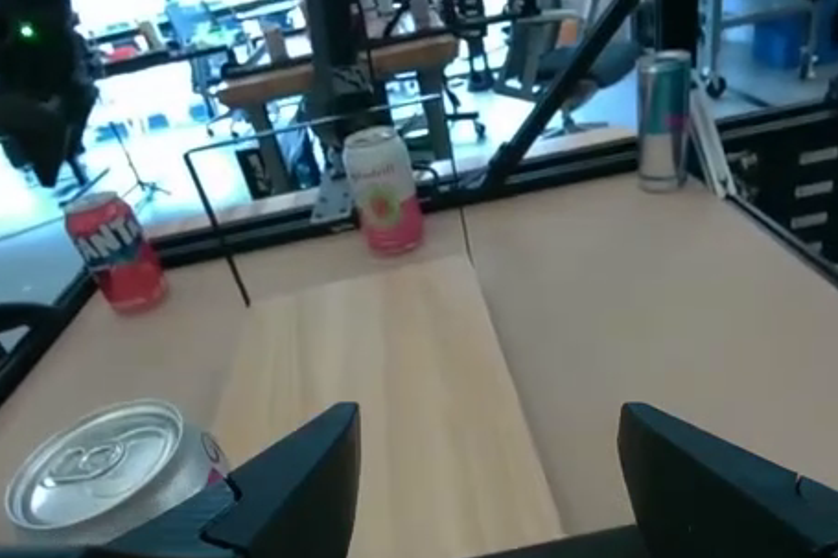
Q1. If the blue can seen at [663, 69] were shoved sideways into the red can seen at [104, 229], which side of the blue can seen at [663, 69] would take the hit, left or right, as the camera sees it? Return JSON.
A1. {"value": "left"}

Q2. Between the blue can seen at [663, 69] and the red can seen at [104, 229], which has the smaller pixel column number, counting from the image's left edge: the red can seen at [104, 229] or the blue can seen at [663, 69]? Return JSON.
A2. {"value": "the red can"}

